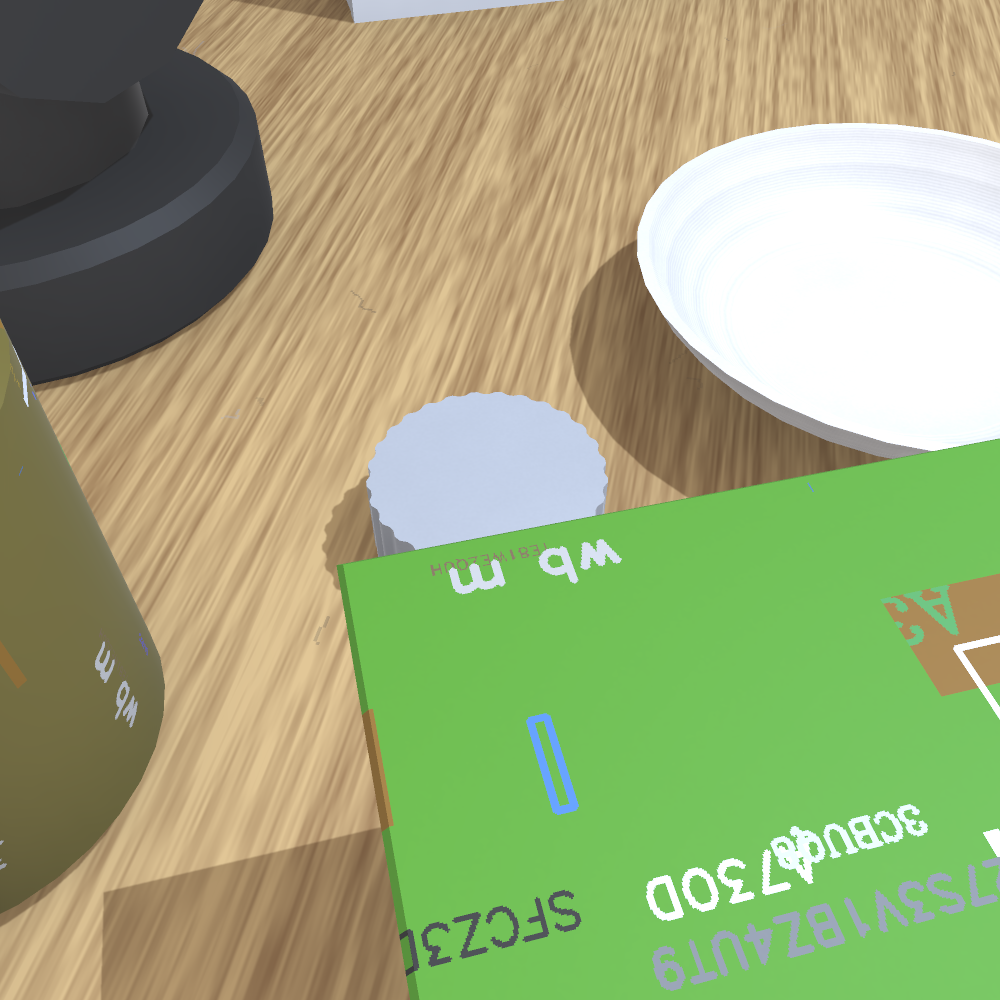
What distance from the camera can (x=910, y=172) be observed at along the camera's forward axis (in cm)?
28.2

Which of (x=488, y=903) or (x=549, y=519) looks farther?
(x=549, y=519)

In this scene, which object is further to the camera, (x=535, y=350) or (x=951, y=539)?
(x=535, y=350)

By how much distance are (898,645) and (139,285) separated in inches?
7.99

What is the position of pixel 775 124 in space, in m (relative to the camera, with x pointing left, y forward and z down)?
(-0.097, 0.341, -0.132)

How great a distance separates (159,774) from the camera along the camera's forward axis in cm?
17.8

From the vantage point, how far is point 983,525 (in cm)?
11.9

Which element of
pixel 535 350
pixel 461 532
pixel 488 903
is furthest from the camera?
pixel 535 350

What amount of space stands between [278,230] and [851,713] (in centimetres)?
24.6

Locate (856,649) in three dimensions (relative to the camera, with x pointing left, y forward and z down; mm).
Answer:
(-39, 107, 16)

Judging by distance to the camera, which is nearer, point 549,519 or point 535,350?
point 549,519

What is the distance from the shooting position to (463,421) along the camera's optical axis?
212 mm

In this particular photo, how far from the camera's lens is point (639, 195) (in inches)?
12.22

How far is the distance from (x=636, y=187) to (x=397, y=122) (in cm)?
9.2

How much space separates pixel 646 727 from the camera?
0.101m

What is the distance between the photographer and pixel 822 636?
10.8 centimetres

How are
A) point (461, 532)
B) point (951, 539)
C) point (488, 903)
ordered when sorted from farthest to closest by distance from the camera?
point (461, 532)
point (951, 539)
point (488, 903)

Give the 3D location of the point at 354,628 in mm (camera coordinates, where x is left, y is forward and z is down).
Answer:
(16, 109, 14)

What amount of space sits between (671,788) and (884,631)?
3.2 cm

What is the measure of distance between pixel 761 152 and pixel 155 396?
0.181 meters

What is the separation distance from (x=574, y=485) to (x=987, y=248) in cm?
15.8

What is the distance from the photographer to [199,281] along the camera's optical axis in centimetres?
25.7

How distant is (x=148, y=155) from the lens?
0.850 feet
